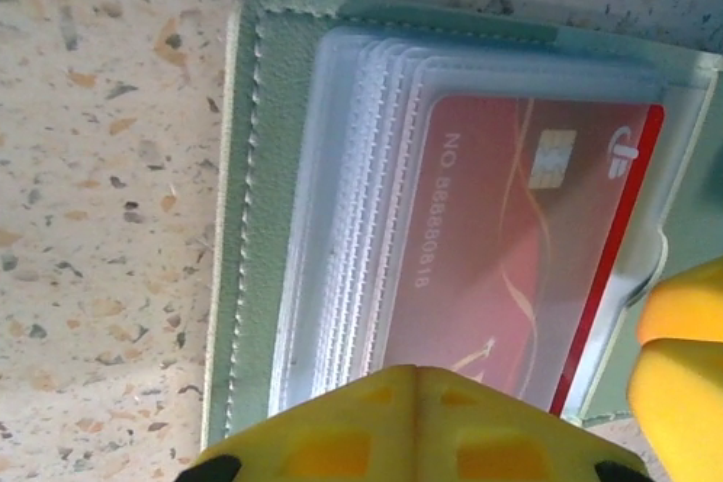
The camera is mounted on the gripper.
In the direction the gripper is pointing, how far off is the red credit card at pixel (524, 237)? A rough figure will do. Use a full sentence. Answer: The along-axis distance from the fingertips to the red credit card at pixel (524, 237) works out to 2 cm.
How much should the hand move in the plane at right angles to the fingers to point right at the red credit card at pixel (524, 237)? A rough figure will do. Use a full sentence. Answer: In its own frame, the gripper should go toward the red credit card at pixel (524, 237) by 2 cm to the right and 2 cm up.
